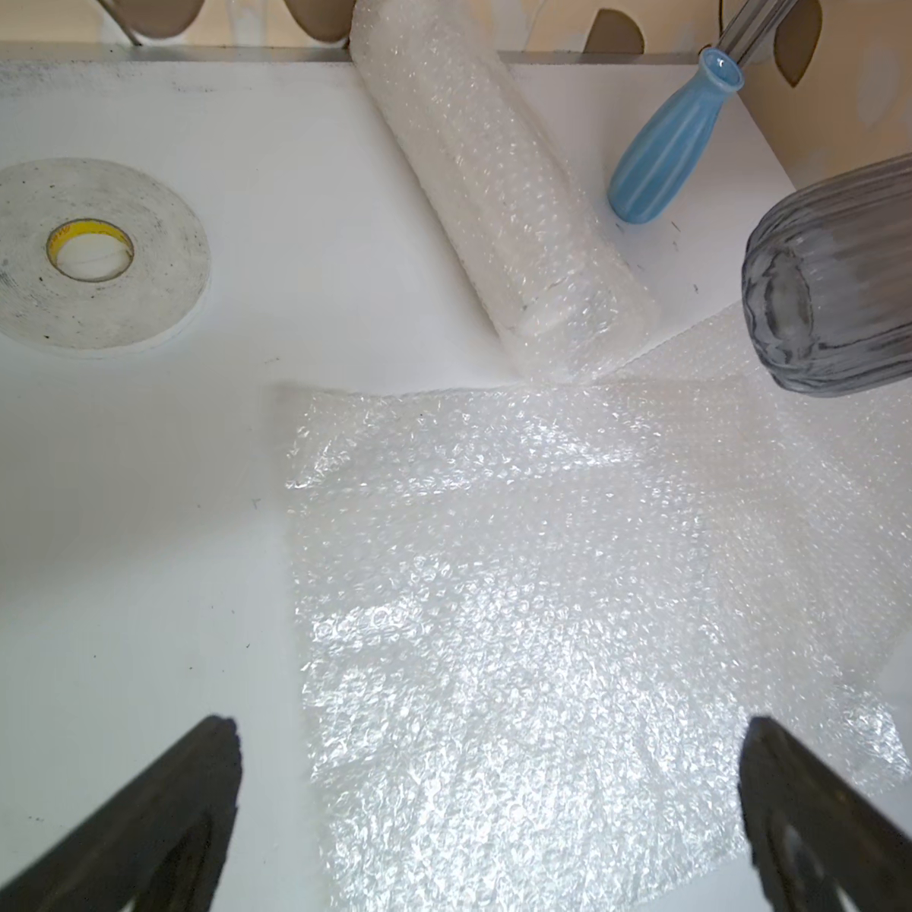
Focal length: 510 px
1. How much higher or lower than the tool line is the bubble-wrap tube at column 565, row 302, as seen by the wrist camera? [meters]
up 0.021
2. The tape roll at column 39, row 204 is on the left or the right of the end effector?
left
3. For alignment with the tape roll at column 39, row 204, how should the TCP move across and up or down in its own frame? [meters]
left 0.260 and up 0.076
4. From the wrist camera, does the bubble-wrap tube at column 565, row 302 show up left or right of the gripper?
right
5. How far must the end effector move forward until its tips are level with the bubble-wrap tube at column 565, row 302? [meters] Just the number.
0.272
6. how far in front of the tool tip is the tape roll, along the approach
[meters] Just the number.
0.259
